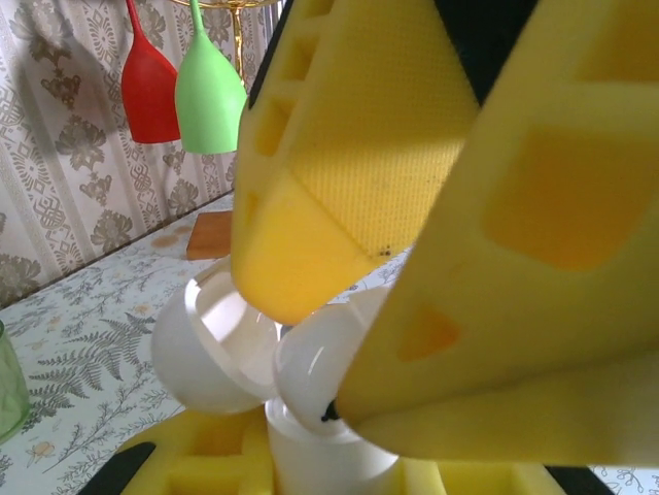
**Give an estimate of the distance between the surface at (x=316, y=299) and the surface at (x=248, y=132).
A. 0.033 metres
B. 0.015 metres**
A. 0.033 metres

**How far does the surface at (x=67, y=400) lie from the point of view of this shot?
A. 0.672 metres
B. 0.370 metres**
B. 0.370 metres

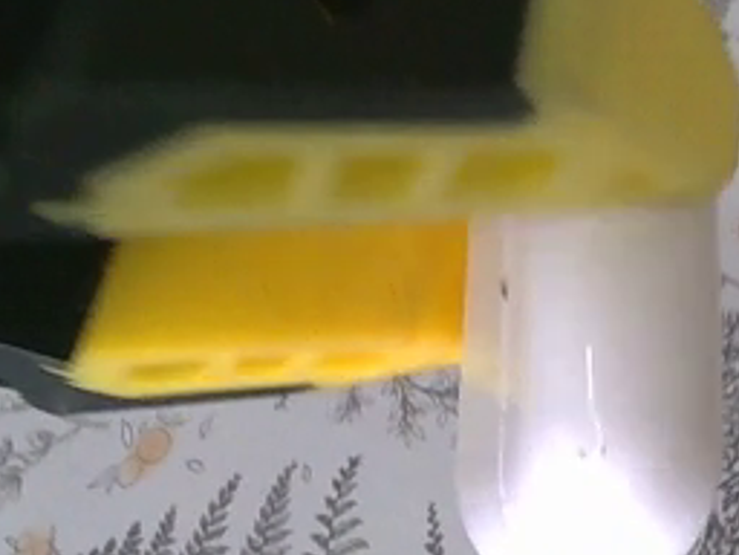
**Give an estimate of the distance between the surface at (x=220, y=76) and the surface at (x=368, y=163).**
0.018 metres

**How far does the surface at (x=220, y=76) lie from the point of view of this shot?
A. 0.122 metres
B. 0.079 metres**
B. 0.079 metres

